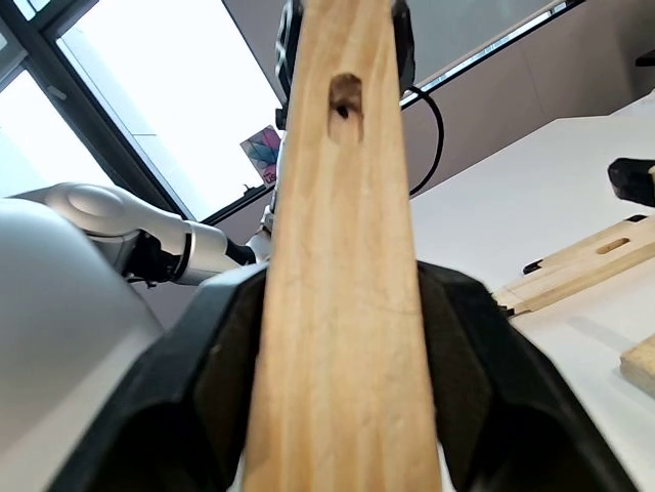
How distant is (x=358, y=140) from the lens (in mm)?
91

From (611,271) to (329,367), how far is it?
1.188 ft

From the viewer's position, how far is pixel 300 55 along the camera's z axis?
0.331 ft

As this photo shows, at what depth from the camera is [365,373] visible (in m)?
0.066

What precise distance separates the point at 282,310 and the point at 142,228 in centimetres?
29.9

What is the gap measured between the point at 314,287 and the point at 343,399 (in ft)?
0.082

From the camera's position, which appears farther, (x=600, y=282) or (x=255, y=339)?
(x=600, y=282)

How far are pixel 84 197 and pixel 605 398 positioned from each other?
0.454 meters

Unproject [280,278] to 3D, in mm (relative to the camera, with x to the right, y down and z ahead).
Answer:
(-12, 4, 75)

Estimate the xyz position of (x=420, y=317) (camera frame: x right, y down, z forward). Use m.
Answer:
(0.021, 0.013, 0.072)

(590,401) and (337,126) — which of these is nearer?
(337,126)

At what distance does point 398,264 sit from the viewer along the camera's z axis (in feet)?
0.251

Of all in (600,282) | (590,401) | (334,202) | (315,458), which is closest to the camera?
(315,458)

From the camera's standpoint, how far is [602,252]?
0.320 meters

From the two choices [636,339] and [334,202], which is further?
[636,339]

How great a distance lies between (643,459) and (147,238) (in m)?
0.422

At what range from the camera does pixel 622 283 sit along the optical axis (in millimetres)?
294

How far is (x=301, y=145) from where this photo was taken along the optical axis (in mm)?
90

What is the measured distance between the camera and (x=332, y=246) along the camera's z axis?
0.079m

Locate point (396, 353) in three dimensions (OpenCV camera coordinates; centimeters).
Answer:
(1.4, 2.0, 6.8)

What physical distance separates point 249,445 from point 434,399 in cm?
4.1

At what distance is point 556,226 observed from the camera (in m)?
0.419

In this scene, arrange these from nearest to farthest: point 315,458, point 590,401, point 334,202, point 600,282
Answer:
point 315,458 → point 334,202 → point 590,401 → point 600,282
